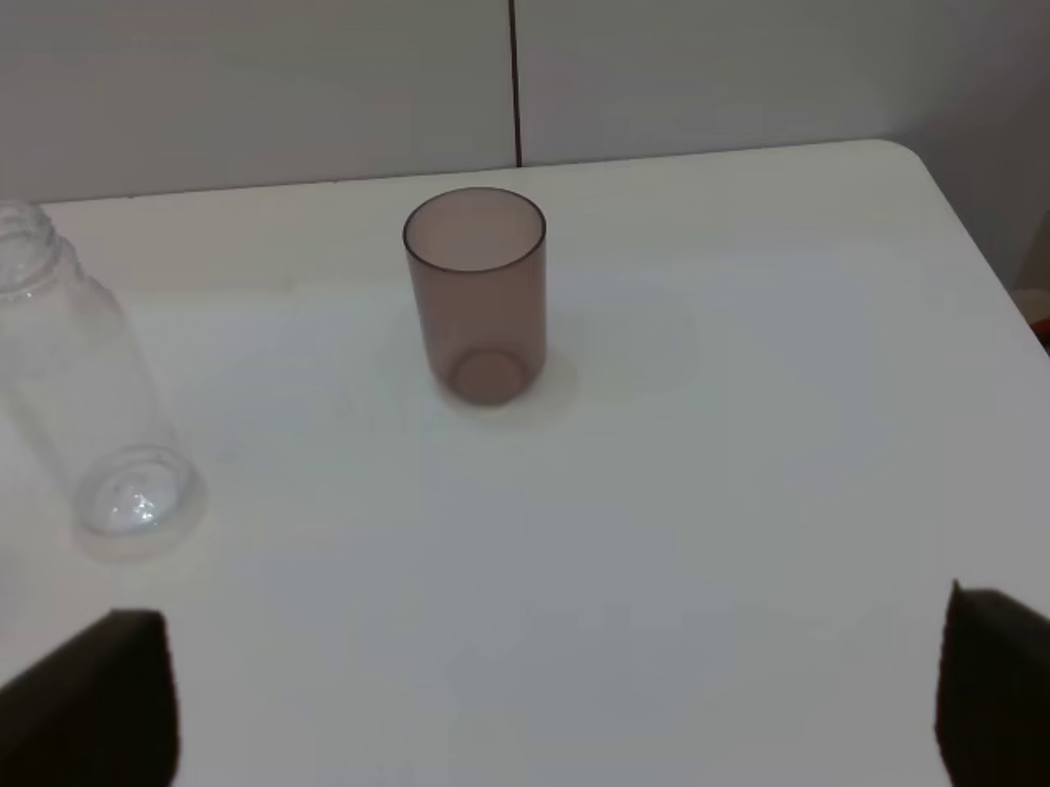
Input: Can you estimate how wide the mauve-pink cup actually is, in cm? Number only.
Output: 6.3
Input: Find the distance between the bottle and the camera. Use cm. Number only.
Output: 40.9
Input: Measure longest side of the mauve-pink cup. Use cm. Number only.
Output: 11.2
